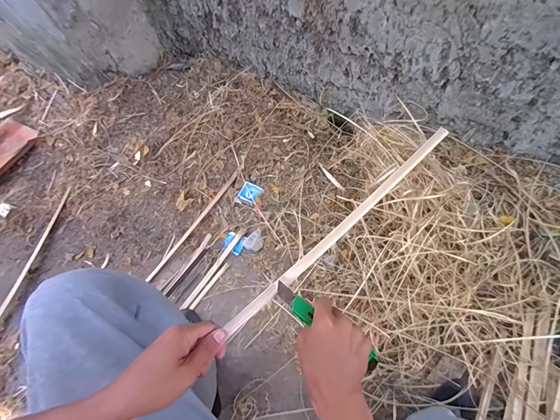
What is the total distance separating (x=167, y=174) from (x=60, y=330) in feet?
2.39

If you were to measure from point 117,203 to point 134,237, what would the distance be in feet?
0.48

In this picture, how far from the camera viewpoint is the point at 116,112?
3.919ft

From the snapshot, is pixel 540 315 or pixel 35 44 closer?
pixel 540 315

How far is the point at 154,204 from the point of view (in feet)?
3.50

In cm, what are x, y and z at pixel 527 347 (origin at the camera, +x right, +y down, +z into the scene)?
(60.2, 33.4, 71.0)

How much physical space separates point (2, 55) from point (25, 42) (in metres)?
0.24

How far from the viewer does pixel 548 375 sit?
666 mm

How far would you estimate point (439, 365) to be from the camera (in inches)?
28.63

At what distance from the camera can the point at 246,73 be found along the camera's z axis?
3.871 ft

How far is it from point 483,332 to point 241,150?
88.0 centimetres

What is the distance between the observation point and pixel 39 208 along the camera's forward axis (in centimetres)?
112.3

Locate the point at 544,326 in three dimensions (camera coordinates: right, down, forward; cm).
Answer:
(65.0, 28.4, 71.1)

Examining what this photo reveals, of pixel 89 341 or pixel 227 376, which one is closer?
pixel 89 341

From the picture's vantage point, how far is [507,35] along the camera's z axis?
0.68 metres

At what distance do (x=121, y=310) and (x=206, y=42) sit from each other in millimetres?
1044

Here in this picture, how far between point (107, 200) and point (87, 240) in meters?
0.14

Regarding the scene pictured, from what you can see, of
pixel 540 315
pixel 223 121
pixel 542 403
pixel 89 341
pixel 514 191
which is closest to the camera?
pixel 89 341

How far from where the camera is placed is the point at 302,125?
43.79 inches

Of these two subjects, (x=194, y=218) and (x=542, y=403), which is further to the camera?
(x=194, y=218)

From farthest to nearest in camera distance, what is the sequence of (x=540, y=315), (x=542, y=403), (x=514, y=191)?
(x=514, y=191), (x=540, y=315), (x=542, y=403)

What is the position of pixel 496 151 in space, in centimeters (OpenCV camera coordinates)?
(66.3, -18.1, 90.3)

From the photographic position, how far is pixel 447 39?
75.9 cm
